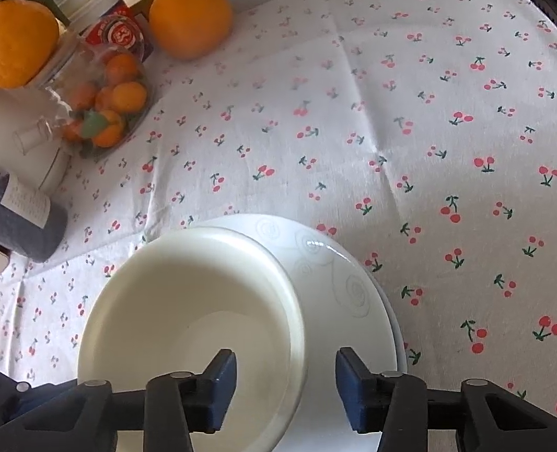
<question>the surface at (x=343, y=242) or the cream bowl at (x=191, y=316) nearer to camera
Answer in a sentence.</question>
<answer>Looking at the surface at (x=343, y=242) and the cream bowl at (x=191, y=316), what sits nearer the lens is the cream bowl at (x=191, y=316).</answer>
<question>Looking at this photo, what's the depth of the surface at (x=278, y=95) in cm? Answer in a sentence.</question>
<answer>The distance between the lens and the surface at (x=278, y=95) is 33.2 cm.</answer>
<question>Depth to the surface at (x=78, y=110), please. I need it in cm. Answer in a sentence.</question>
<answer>The surface at (x=78, y=110) is at a depth of 37.3 cm.</answer>
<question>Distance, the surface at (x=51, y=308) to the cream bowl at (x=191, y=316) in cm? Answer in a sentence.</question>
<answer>The cream bowl at (x=191, y=316) lies at a distance from the surface at (x=51, y=308) of about 23.8 cm.</answer>
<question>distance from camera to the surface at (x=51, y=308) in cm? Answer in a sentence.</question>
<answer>From where the picture was taken, the surface at (x=51, y=308) is about 32.9 cm away.</answer>
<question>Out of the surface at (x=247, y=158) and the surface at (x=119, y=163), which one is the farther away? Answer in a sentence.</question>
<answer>Of the surface at (x=247, y=158) and the surface at (x=119, y=163), the more distant from the viewpoint is the surface at (x=119, y=163).</answer>
